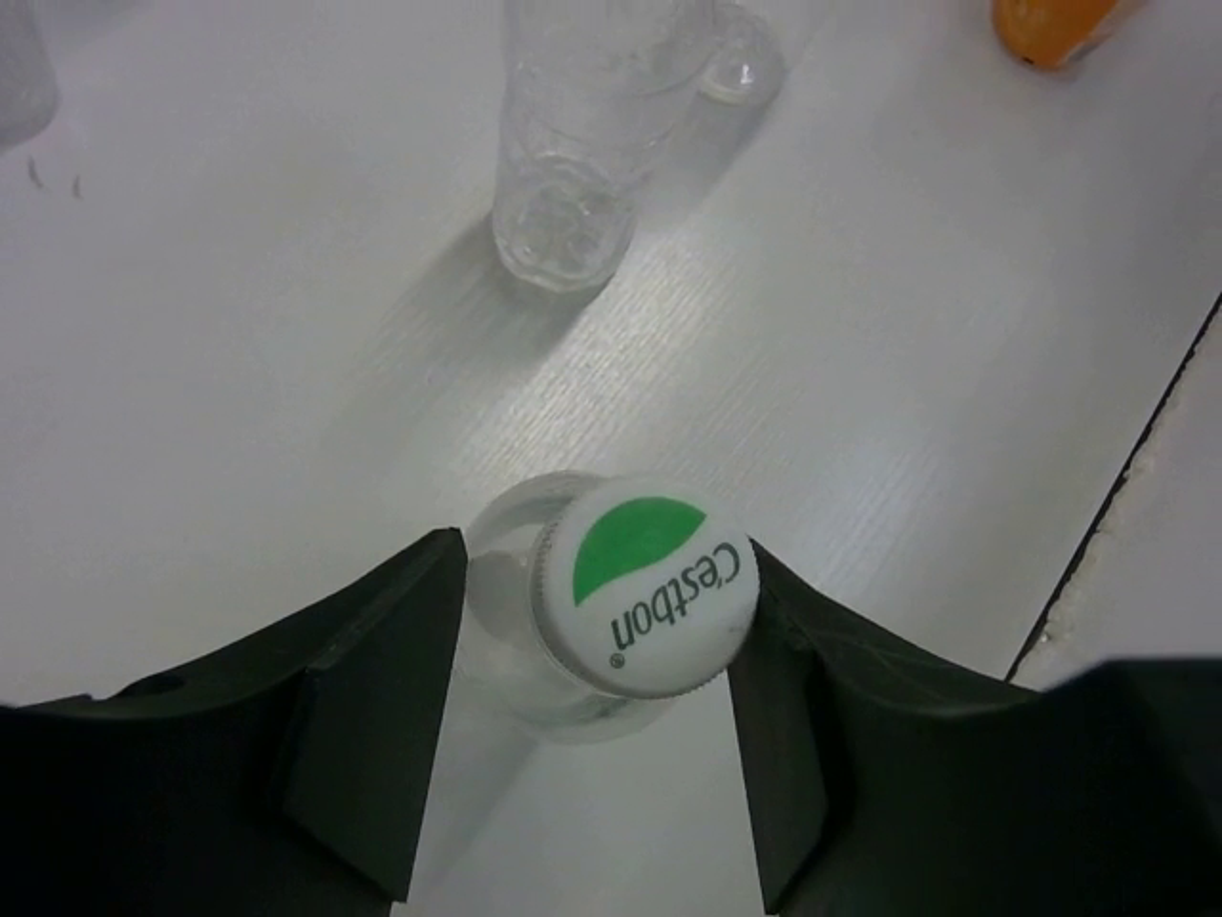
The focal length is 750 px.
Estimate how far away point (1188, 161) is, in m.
0.446
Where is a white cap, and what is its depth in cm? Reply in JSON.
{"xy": [642, 572], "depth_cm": 10.4}
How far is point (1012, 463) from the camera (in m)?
0.383
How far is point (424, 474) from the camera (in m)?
0.321
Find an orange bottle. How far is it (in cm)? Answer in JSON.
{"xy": [1051, 33], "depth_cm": 41.1}
